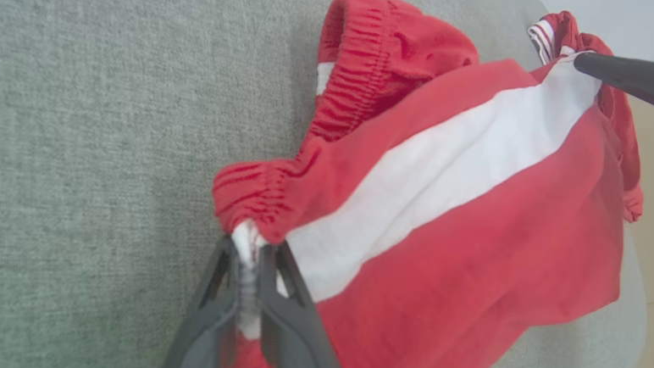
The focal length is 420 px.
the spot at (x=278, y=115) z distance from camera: 0.165 meters
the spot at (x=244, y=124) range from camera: 0.151 meters
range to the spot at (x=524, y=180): 0.221 meters
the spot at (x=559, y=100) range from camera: 0.272 meters
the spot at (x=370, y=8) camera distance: 0.170 meters
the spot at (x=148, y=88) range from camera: 0.127 meters
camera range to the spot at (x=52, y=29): 0.110 meters
